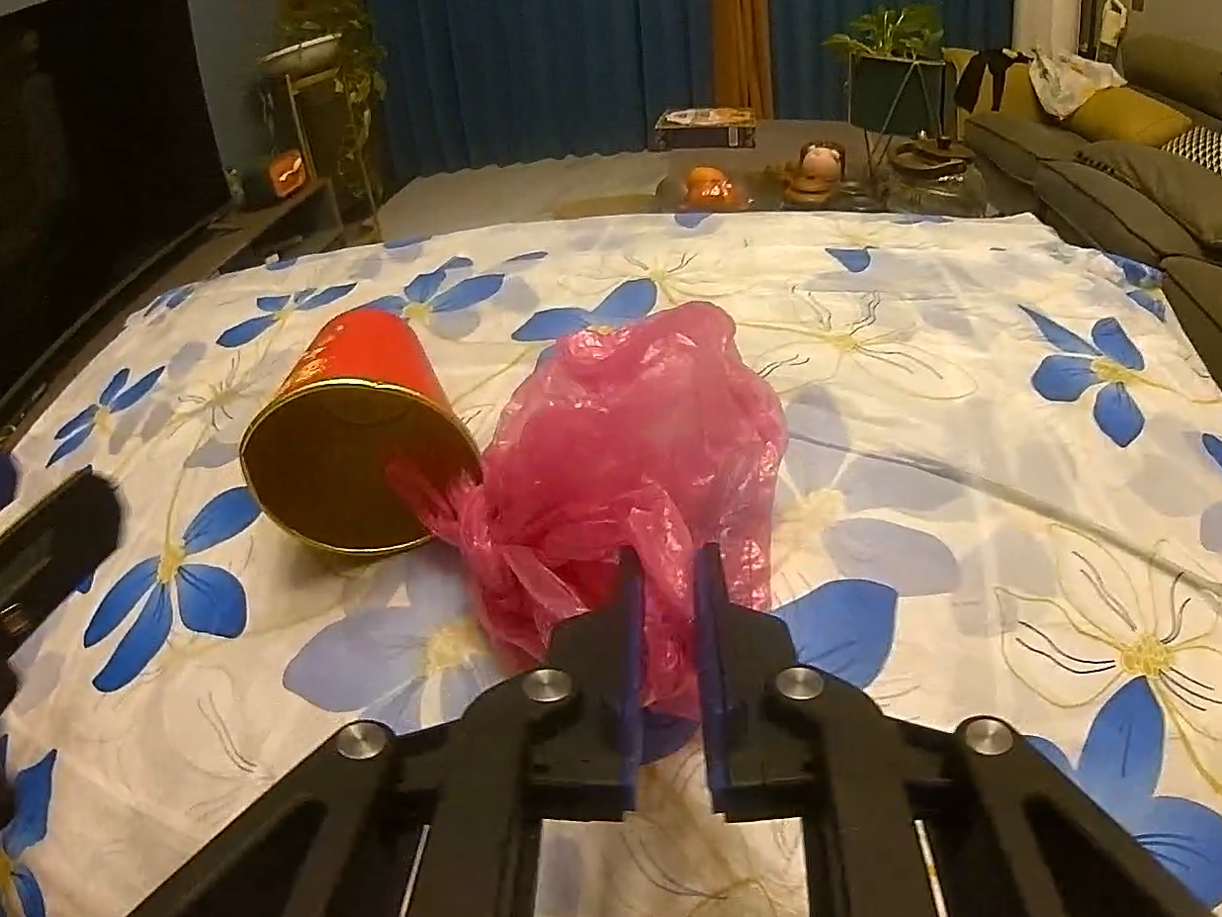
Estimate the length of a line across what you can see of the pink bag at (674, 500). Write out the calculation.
Physical span ~ 9.1 cm
Opposite edges: (481, 619), (786, 433)
Apparent span = sqrt((786 - 481)**2 + (619 - 433)**2) = 357 px
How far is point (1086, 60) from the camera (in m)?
1.668
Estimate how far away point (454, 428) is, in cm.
17.8
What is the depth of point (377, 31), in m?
2.332
